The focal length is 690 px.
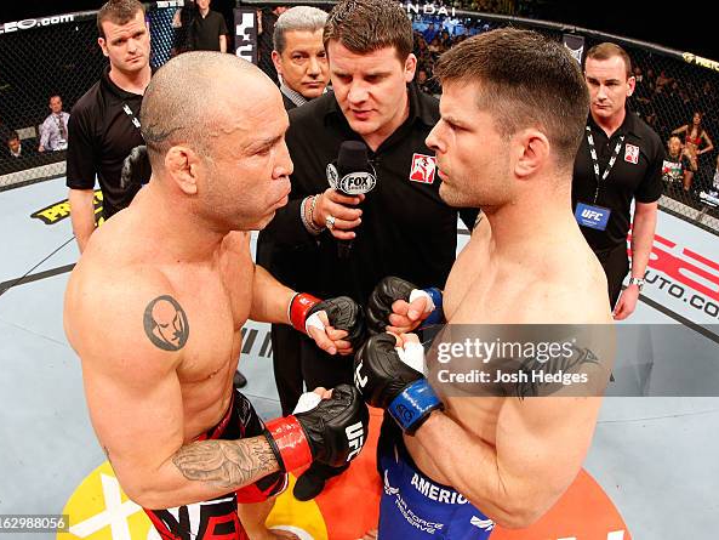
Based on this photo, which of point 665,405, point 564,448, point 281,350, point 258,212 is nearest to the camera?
point 564,448

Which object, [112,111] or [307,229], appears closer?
[307,229]

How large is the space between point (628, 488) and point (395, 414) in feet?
6.50

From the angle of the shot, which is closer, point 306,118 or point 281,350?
point 306,118

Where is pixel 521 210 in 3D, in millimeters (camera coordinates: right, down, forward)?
(445, -163, 1897)

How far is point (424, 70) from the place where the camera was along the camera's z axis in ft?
27.5

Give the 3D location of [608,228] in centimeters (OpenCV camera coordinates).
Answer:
(136, -22, 377)

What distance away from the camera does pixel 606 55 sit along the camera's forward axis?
3752 millimetres

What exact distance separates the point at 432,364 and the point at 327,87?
2.32 m

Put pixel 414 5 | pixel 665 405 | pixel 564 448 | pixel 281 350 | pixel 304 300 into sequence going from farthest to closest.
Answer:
pixel 414 5 > pixel 665 405 > pixel 281 350 > pixel 304 300 > pixel 564 448

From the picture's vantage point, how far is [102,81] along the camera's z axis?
3605 millimetres

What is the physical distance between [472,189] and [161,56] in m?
6.41

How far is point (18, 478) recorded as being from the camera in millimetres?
3284

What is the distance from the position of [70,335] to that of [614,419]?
3.00 metres

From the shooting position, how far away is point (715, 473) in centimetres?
350

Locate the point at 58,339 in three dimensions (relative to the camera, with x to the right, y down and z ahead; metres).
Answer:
(-1.86, 0.43, 4.27)

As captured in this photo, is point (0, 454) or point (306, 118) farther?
point (0, 454)

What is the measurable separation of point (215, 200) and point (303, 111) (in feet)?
3.58

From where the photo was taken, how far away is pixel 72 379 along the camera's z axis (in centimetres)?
395

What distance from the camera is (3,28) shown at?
5.92 m

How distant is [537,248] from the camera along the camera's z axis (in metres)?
1.87

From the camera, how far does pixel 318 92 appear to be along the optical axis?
11.6 ft

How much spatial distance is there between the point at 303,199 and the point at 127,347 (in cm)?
114
